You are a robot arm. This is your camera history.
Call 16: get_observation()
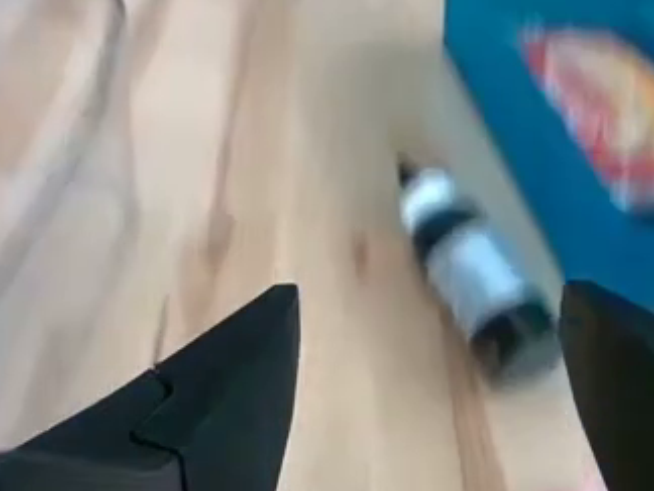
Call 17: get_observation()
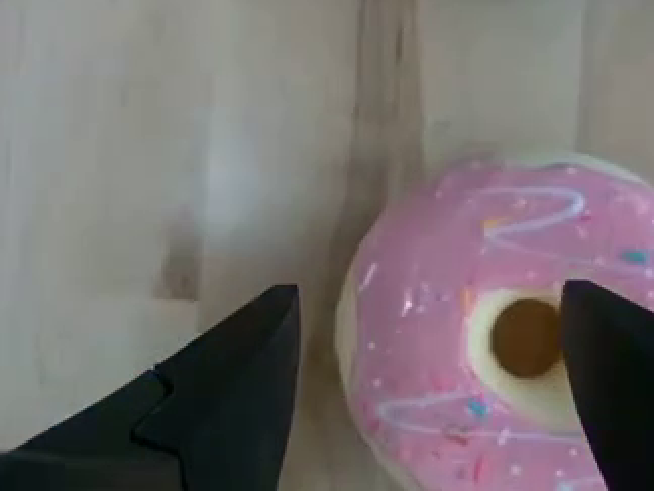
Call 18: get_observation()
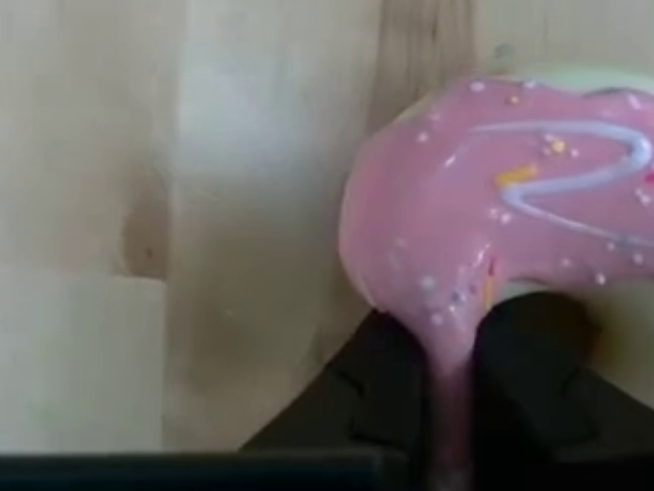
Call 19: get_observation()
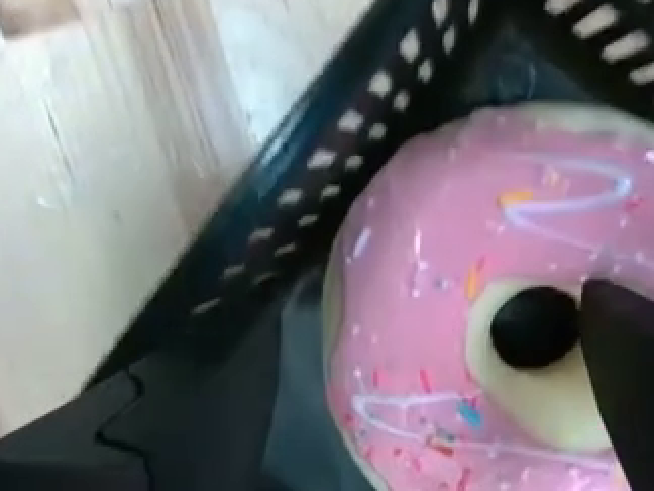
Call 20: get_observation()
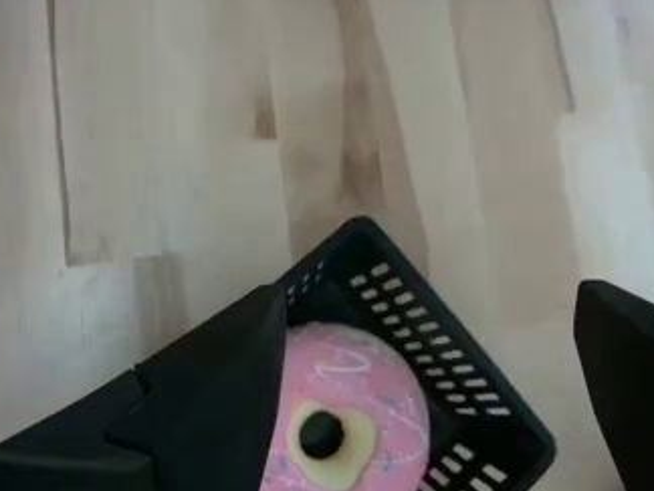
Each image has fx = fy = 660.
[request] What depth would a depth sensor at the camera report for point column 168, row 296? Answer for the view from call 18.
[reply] The depth at point column 168, row 296 is 4.8 inches.
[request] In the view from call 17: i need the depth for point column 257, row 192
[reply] The distance between the lens and point column 257, row 192 is 6.3 inches.
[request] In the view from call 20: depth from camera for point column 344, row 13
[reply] The range from the camera to point column 344, row 13 is 11.5 inches.
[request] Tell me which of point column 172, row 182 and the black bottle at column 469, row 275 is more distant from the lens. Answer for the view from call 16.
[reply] Of point column 172, row 182 and the black bottle at column 469, row 275, the one with the larger depth is point column 172, row 182.
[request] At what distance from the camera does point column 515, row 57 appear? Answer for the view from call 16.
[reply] Measured from the camera, point column 515, row 57 is 12.1 inches away.
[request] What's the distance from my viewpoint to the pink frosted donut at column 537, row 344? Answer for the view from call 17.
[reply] From the lens, the pink frosted donut at column 537, row 344 is about 5.3 inches away.
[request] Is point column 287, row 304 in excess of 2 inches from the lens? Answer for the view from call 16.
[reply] yes
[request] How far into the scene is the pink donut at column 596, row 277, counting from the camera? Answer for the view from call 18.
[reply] The pink donut at column 596, row 277 appears at a camera distance of 3.4 inches.
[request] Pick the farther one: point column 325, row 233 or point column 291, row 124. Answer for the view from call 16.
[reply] Between point column 291, row 124 and point column 325, row 233, the one that lies farther from the camera is point column 291, row 124.
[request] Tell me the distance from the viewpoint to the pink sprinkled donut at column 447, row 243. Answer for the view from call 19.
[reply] The distance between the lens and the pink sprinkled donut at column 447, row 243 is 4.2 inches.
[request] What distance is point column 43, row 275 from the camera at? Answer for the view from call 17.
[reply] The distance from the camera to point column 43, row 275 is 6.5 inches.
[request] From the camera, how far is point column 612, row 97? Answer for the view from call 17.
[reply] In camera coordinates, point column 612, row 97 has a depth of 6.0 inches.
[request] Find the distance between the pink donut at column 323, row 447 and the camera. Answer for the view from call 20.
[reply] The pink donut at column 323, row 447 lies at roughly 10.0 inches from the camera.
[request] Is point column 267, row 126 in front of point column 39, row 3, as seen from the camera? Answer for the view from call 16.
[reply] yes
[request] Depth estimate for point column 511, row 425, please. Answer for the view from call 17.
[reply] In camera coordinates, point column 511, row 425 has a depth of 5.1 inches.
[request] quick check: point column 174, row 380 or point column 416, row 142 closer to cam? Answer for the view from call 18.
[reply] Between point column 174, row 380 and point column 416, row 142, the lens is nearest to point column 416, row 142.
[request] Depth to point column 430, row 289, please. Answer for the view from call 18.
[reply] The depth at point column 430, row 289 is 3.3 inches.
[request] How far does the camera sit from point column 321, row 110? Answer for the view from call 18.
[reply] The depth of point column 321, row 110 is 4.5 inches.
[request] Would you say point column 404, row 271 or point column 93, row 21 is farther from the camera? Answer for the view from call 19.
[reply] Of point column 404, row 271 and point column 93, row 21, the camera is farther from point column 93, row 21.
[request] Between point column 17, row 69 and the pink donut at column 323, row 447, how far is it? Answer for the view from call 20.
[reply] The pink donut at column 323, row 447 and point column 17, row 69 sit about 7.6 inches from each other.
